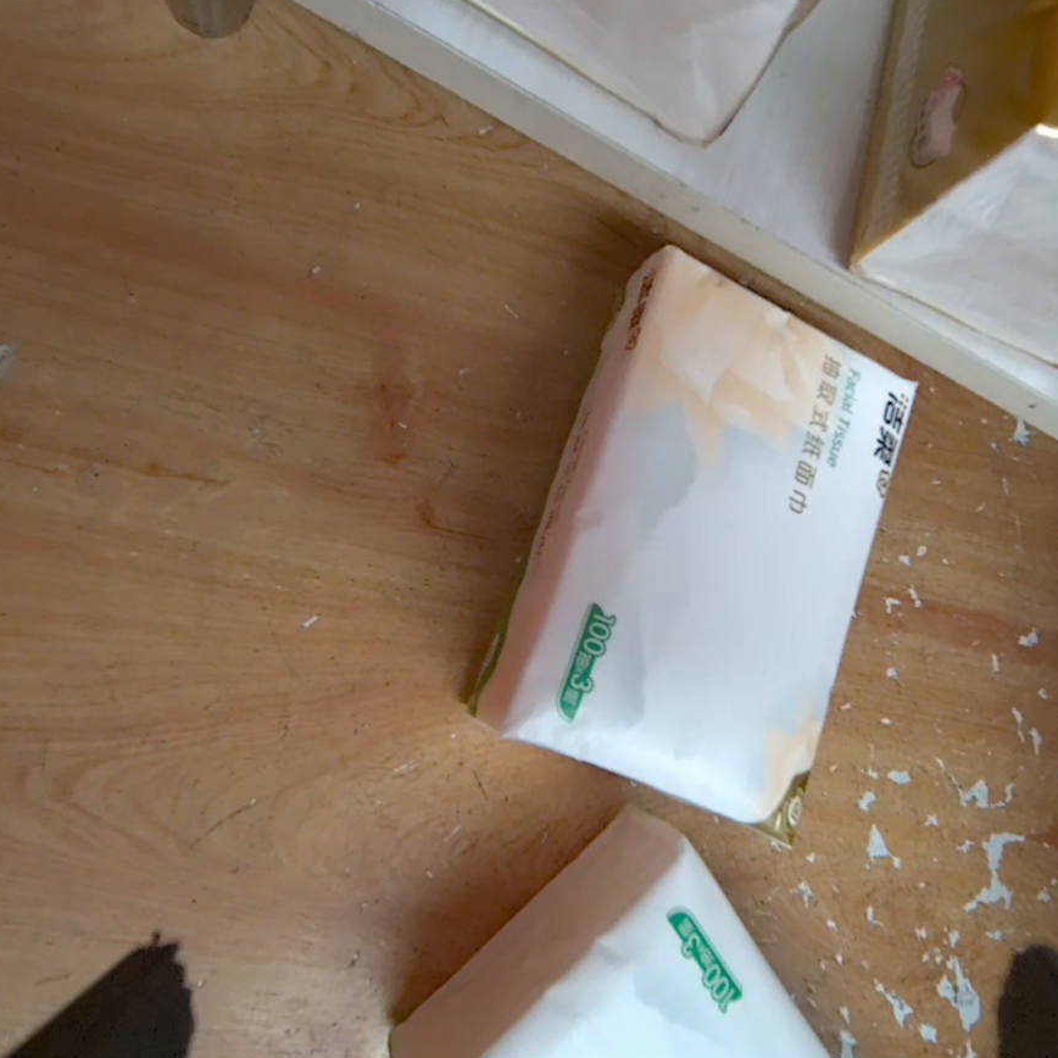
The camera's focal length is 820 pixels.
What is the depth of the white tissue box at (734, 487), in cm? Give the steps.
True size ≈ 12.9 cm
Edge pixels: (628, 777), (796, 319)
Apparent size = sqrt((796 - 628)^2 + (777 - 319)^2) = 488 px
Distance from the camera = focal length * true size / apparent size = 820 * 12.9 / 488 = 21.7 cm
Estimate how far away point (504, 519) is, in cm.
25.9
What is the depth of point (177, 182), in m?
0.241
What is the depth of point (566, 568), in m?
0.209
